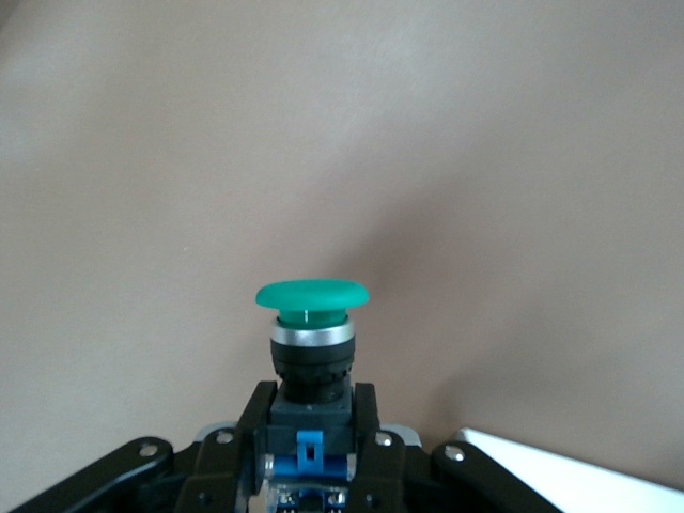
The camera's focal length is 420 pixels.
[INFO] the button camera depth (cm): 14.8
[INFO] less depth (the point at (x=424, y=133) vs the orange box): Not found
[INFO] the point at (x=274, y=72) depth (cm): 35.0
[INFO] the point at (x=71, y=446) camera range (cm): 48.0
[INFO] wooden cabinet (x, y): No wooden cabinet visible
